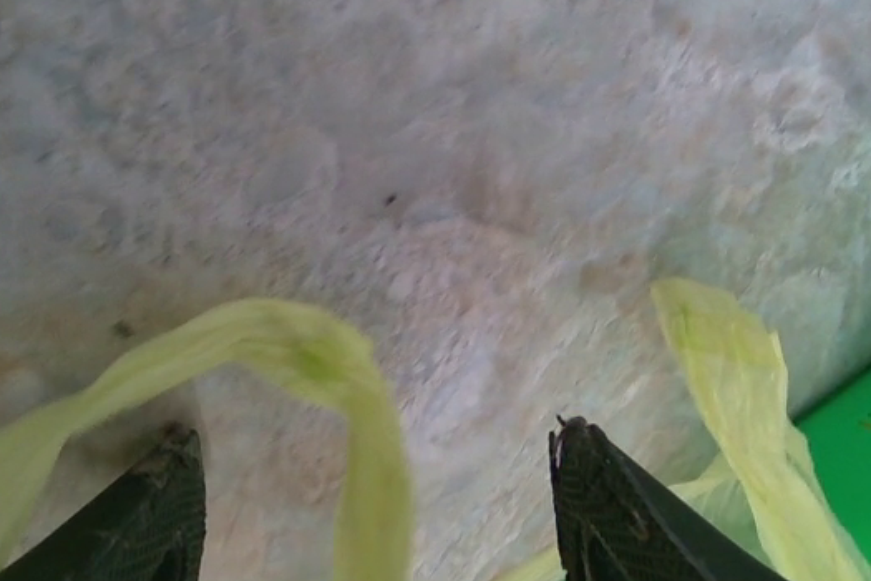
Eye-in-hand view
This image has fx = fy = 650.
Is it false that the plastic bag seen at 759,492 sits right of the photo's centre? Answer: no
Which half of the photo should I crop off to remove the part of the plastic bag seen at 759,492, left or right? Answer: right
